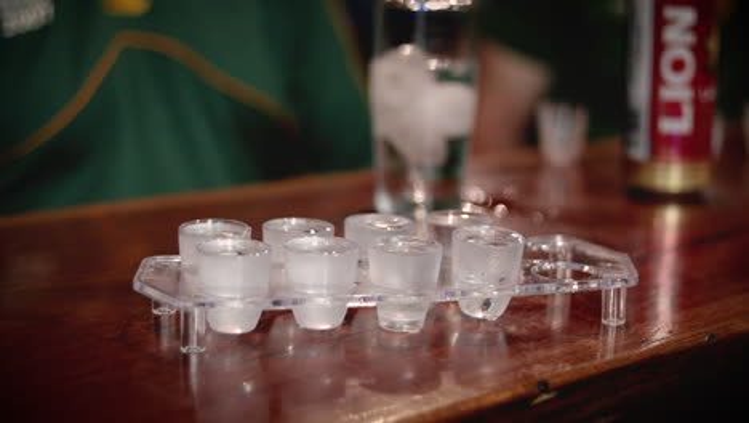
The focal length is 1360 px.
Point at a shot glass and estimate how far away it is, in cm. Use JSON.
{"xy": [404, 279], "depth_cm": 79.5}
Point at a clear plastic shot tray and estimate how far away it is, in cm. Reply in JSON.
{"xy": [536, 279], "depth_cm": 83.6}
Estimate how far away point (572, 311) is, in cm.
86.8
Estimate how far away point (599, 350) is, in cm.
80.1
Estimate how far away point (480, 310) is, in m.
0.836
